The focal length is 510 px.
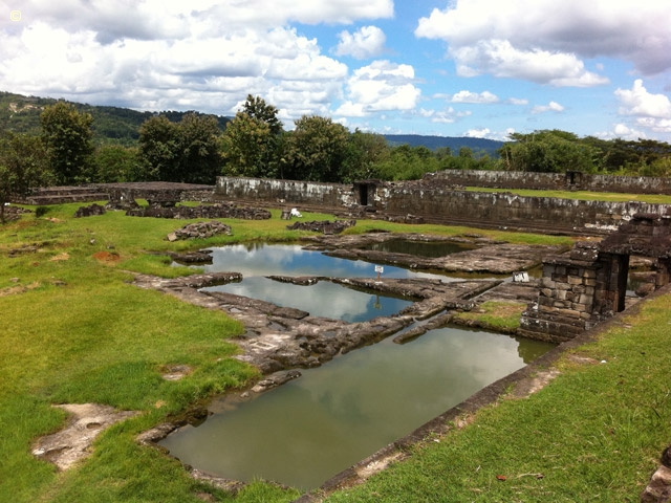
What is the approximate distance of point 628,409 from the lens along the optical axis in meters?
5.11

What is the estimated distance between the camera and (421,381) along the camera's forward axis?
8.12 metres

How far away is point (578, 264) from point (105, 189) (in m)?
28.5

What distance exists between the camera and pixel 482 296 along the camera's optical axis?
41.1 feet

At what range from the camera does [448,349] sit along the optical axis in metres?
9.54

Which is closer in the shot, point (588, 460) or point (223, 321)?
point (588, 460)

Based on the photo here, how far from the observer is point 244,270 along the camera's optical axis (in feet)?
49.9

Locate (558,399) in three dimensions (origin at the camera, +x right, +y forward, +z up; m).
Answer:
(2.40, 5.51, -1.60)

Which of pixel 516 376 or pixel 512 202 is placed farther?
pixel 512 202

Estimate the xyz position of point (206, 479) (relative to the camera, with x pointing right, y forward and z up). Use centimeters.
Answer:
(-137, 541, -241)

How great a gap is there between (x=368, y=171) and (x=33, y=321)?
32108 mm

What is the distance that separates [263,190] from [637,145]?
133 feet

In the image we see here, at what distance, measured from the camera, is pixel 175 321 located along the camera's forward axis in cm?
1010

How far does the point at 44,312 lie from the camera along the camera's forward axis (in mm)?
10180

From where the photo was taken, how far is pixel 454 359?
905cm

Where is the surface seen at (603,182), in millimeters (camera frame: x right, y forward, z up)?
(16584, 31703, 4252)

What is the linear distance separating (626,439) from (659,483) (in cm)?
94

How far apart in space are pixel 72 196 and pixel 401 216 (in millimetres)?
18224

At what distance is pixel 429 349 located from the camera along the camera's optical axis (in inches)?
374

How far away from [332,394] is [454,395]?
6.01 feet

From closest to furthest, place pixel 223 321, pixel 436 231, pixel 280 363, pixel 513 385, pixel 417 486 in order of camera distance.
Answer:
pixel 417 486
pixel 513 385
pixel 280 363
pixel 223 321
pixel 436 231

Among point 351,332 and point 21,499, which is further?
point 351,332

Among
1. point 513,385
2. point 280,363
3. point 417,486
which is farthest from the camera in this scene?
point 280,363
